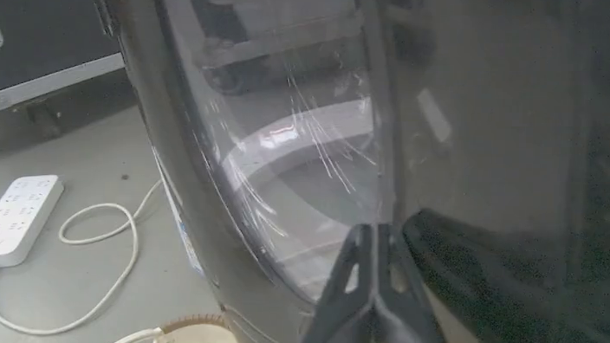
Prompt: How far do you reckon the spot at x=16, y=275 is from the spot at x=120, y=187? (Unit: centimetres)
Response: ~27.5 centimetres

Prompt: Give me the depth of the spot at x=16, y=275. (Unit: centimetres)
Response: ~79.7 centimetres

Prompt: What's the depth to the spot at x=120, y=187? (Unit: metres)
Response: ~1.004 metres

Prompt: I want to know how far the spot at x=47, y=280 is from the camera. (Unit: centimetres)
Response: ~78.4 centimetres

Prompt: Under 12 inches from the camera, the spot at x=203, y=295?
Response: no

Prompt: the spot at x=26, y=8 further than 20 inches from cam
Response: yes

